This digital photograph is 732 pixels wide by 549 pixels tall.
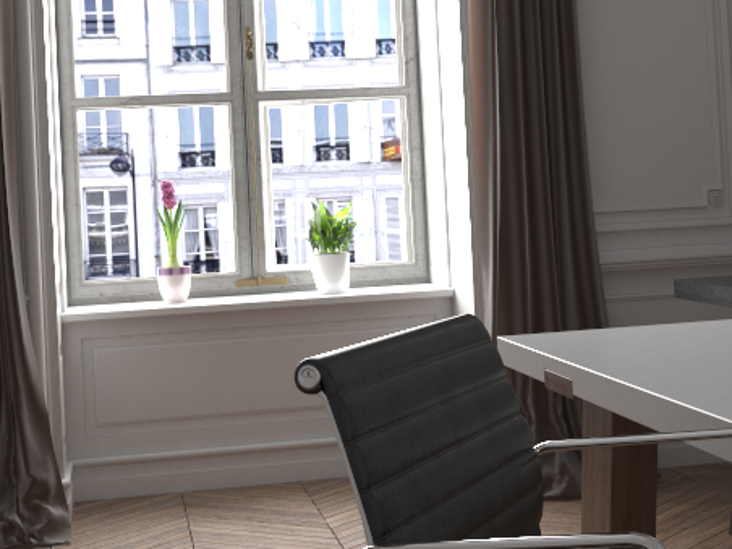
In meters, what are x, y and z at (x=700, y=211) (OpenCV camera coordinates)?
(1.26, -0.24, 5.38)

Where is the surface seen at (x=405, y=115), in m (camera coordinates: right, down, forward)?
(0.17, -0.67, 5.99)

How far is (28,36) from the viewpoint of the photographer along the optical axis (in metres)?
4.88

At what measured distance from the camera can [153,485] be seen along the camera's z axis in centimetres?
541

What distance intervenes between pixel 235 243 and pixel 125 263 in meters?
2.75

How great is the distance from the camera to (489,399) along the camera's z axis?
6.08 feet

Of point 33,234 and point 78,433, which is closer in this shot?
point 33,234

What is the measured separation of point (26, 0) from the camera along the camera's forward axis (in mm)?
4871

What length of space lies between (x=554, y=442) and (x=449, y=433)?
0.29m

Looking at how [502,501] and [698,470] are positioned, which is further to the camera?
[698,470]

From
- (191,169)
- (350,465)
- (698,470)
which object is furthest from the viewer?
(191,169)

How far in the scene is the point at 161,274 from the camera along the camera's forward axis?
5511 mm

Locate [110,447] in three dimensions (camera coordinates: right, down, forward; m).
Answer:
(-0.94, 0.63, 5.40)

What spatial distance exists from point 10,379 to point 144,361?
2.21ft

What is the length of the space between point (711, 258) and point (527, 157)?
2.69 feet

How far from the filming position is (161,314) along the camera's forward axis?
535 centimetres

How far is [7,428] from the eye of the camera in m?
4.83

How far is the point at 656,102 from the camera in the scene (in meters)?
5.33

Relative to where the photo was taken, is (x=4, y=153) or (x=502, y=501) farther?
(x=4, y=153)

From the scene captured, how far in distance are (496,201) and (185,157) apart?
3.83 m

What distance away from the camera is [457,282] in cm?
548

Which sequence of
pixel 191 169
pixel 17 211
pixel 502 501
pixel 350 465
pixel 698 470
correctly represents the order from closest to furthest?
pixel 350 465 → pixel 502 501 → pixel 17 211 → pixel 698 470 → pixel 191 169

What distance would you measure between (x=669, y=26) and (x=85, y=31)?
417 centimetres
